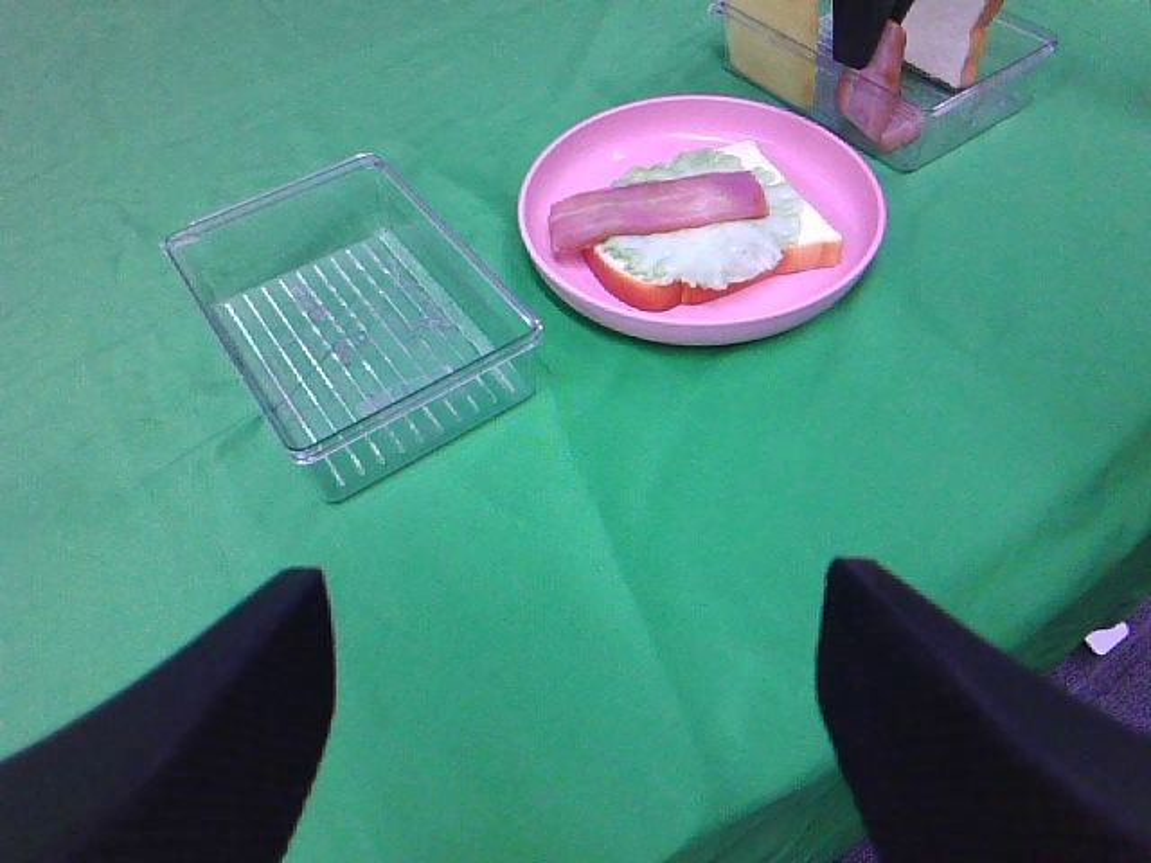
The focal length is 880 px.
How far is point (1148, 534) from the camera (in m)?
0.435
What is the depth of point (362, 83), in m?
0.679
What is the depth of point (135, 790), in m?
0.069
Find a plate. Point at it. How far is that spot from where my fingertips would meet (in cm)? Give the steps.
Where the fingertips would meet: pixel (571, 625), depth ≈ 12.1 cm
Plate: pixel (637, 133), depth ≈ 58.3 cm
Ahead = object depth - fingertip depth = 58.3 - 12.1 = 46.2 cm
Right of the fingertips ≈ 4.3 cm
Down from the fingertips ≈ -20.1 cm
Distance = √(ahead² + right² + down²) = √(46.2² + 4.3² + (-20.1)²) = 50.6 cm
